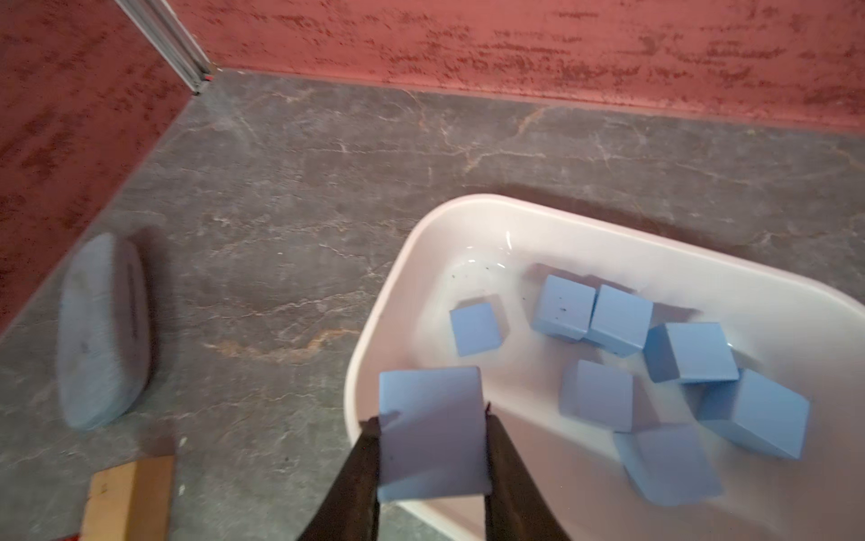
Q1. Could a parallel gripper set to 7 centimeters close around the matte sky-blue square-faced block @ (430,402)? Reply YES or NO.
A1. YES.

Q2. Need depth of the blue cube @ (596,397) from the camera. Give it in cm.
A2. 17

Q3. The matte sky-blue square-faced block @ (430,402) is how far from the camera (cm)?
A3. 8

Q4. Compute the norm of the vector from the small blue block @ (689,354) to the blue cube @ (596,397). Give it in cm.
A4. 6

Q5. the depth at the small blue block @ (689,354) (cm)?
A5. 17

